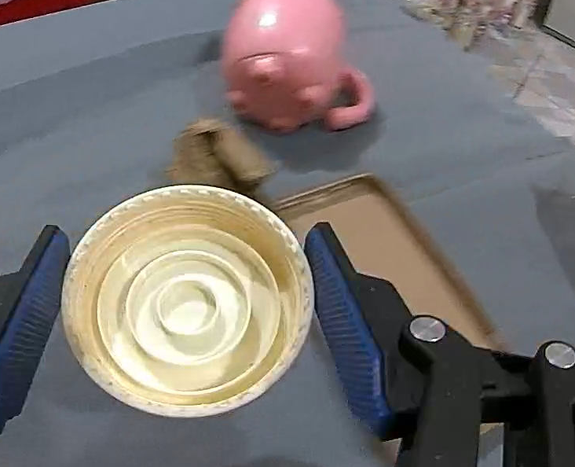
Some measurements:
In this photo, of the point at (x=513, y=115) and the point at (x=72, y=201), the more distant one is the point at (x=513, y=115).
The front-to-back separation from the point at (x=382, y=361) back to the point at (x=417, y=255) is 16.2 cm.
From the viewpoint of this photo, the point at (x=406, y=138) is 30.4 cm away.
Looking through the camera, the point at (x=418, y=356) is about 7.9 cm away.
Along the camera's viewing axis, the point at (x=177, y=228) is 12.1 cm out.
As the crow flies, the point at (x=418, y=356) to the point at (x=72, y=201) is 20.5 cm.
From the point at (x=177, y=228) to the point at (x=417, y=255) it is 15.2 cm.
